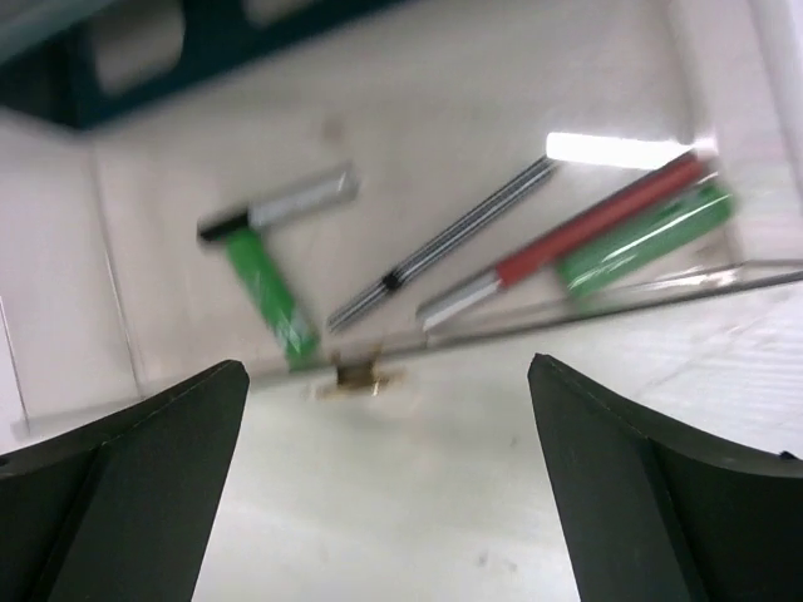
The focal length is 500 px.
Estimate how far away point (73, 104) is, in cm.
29.5
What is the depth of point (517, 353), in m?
0.227
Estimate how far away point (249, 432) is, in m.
0.273
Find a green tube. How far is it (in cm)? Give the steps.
Position in the image: (700, 210)
Edges: (635, 217), (657, 259)
Apparent span = sqrt((657 - 635)**2 + (259 - 217)**2) = 47 px
Real span ~ 1.9 cm
Distance from the camera = focal length * real span / apparent span = 500 * 1.9 / 47 = 20.2 cm
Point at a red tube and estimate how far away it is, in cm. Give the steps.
Position in the image: (679, 174)
Edges: (498, 276), (700, 162)
Apparent span = sqrt((700 - 498)**2 + (276 - 162)**2) = 232 px
Real span ~ 9.0 cm
Distance from the camera = focal length * real span / apparent span = 500 * 9.0 / 232 = 19.4 cm
